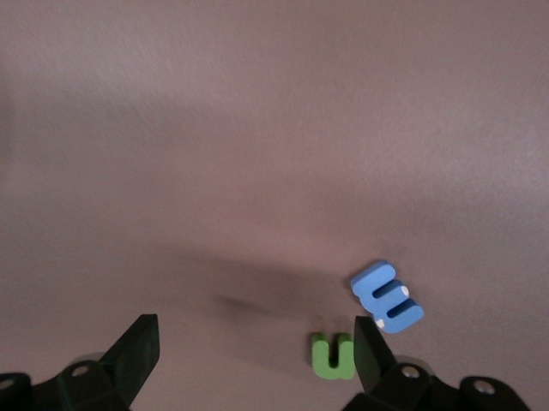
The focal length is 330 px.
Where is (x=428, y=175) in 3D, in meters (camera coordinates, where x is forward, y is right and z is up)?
(0.166, 0.076, 0.017)

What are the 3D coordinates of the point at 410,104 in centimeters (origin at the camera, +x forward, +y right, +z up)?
(16.0, 6.5, 5.1)

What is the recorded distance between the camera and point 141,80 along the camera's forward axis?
0.17 metres

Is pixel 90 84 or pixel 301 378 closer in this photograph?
pixel 90 84

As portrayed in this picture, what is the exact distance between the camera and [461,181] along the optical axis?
0.17 metres

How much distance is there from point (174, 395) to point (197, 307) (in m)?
0.06

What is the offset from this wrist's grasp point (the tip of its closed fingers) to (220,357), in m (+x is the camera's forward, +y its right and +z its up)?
(0.029, -0.023, -0.024)

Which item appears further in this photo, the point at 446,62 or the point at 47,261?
the point at 47,261

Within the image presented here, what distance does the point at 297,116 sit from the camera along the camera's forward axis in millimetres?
165

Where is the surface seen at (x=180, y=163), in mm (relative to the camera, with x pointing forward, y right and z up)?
(173, -50, 24)

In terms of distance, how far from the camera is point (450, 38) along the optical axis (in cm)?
15.4

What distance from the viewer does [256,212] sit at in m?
0.17

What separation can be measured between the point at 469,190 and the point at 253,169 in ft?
0.36

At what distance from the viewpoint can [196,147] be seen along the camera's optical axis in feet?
0.56

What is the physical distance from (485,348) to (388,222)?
9.1cm

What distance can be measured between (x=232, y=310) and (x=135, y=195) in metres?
0.08

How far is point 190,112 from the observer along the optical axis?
16.7 cm

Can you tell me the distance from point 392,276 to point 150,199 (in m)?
0.13

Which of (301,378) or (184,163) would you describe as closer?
(184,163)

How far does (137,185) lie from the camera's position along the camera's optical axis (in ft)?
0.58

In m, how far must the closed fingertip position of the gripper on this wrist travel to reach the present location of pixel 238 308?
0.03

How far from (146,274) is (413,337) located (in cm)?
15.3

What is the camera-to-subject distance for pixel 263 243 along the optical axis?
17.8cm

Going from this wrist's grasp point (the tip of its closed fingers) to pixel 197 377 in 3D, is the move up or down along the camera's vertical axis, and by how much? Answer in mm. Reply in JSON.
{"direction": "down", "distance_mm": 38}

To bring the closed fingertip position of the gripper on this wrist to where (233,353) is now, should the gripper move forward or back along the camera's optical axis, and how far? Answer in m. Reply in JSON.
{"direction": "forward", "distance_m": 0.028}
